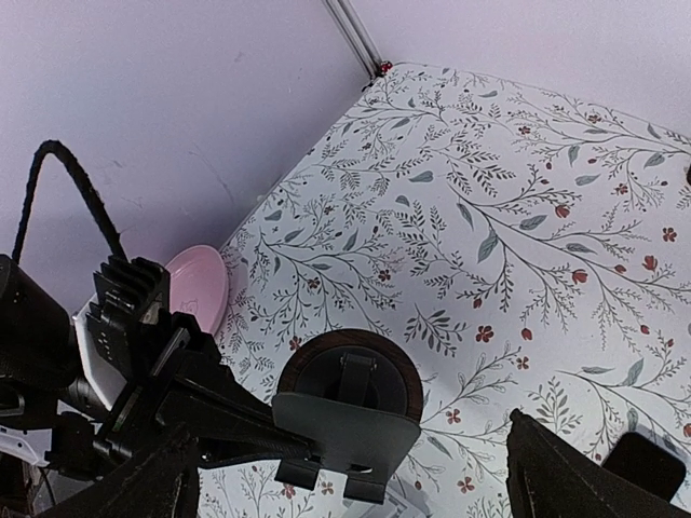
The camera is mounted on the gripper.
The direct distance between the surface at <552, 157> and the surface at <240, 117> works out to 0.462 m.
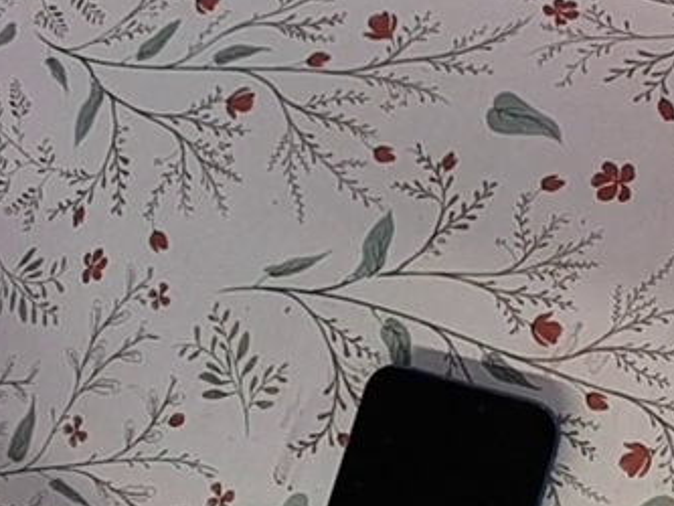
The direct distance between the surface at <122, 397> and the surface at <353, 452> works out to 0.114 m.
